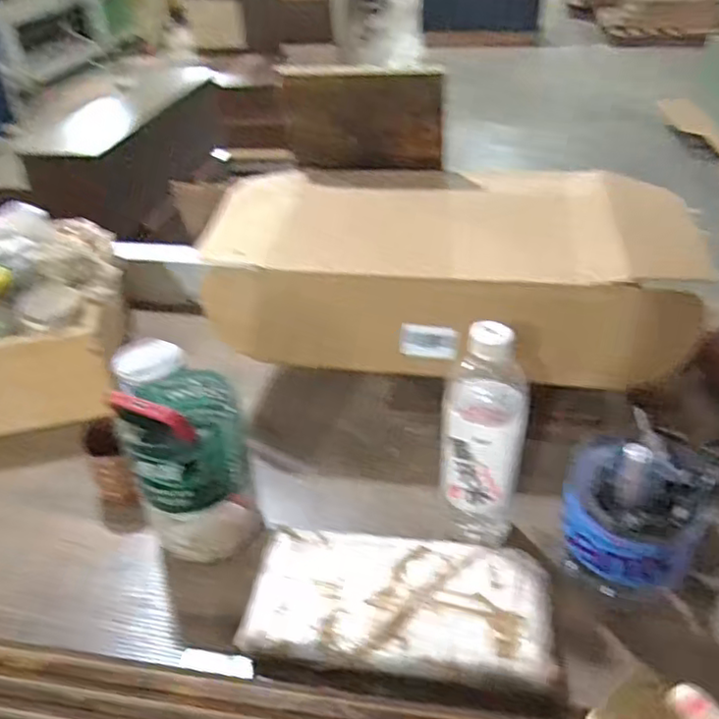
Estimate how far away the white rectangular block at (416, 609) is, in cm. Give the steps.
Endpoints: (251, 589), (552, 626)
Actual span ≈ 23.7 cm
Apparent span = sqrt((552 - 251)^2 + (626 - 589)^2) = 303 px
Focal length ≈ 650 px
Depth = focal length * actual span / apparent span = 650 * 23.7 / 303 = 50.8 cm
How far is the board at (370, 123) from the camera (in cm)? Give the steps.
Endpoints: (283, 117), (443, 117)
Actual span ≈ 20.6 cm
Apparent span = 443 - 283 = 160 px
Depth = focal length * actual span / apparent span = 650 * 20.6 / 160 = 83.7 cm
